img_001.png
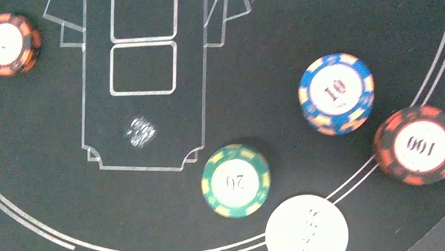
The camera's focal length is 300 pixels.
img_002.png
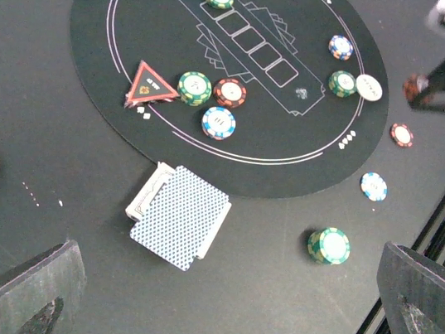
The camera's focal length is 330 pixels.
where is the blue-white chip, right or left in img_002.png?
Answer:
Right.
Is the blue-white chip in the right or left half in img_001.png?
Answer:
Right.
